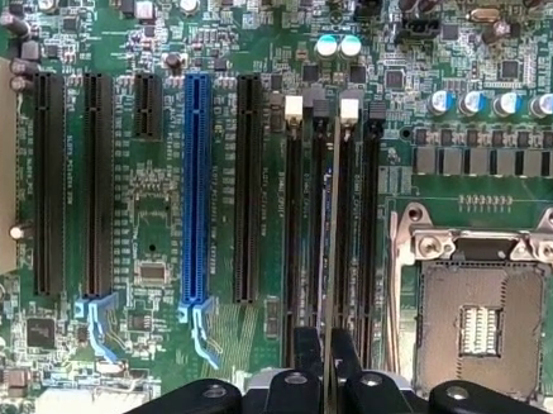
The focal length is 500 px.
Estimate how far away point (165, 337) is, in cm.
20.7
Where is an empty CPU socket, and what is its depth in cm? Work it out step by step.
Pixel: (481, 322)
Endpoints: (421, 325), (541, 332)
Size in the image = sqrt((541 - 421)^2 + (332 - 325)^2) = 120 px
Physical size ≈ 4.9 cm
Depth = focal length * physical size / size in the image = 500 * 4.9 / 120 = 20.4 cm
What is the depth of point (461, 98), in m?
0.199
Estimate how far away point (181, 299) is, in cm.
19.8
